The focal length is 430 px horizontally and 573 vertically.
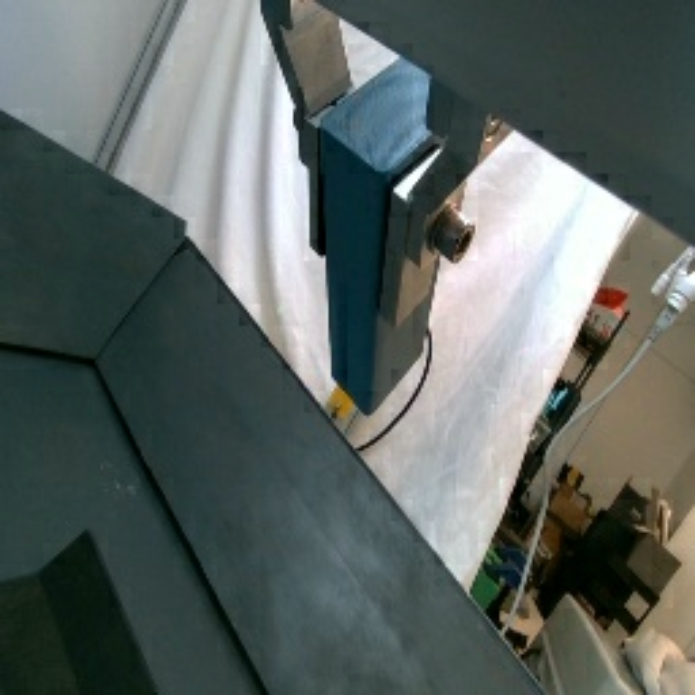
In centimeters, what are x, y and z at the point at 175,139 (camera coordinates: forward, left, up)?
(93.5, 36.3, 35.0)

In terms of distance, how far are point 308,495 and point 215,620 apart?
137 millimetres

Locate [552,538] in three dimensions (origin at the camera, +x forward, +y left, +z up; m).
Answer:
(4.551, -2.299, -1.526)

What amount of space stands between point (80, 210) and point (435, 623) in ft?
1.917

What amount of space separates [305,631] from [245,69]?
78.0 centimetres

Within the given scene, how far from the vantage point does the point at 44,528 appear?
0.369 m

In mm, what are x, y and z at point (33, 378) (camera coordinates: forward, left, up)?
(487, 354, -25)

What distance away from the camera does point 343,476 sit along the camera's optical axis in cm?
51.6

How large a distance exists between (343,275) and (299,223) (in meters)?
0.658

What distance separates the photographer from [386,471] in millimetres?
599

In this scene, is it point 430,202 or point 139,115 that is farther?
point 139,115

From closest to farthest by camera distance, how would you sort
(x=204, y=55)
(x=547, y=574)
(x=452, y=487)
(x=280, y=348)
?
(x=452, y=487) → (x=280, y=348) → (x=204, y=55) → (x=547, y=574)

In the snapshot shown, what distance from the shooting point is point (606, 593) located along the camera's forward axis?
3823 mm

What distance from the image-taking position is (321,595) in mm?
441

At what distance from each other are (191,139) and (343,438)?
0.634m

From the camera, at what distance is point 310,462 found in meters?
0.521

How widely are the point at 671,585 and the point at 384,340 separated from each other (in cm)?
510.5

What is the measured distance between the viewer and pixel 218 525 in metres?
0.470

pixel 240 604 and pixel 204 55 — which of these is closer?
pixel 240 604

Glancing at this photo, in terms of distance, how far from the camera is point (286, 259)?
2.486ft

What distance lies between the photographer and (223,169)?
0.840 metres

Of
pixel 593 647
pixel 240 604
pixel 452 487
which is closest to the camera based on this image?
pixel 240 604

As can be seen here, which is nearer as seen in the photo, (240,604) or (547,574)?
(240,604)
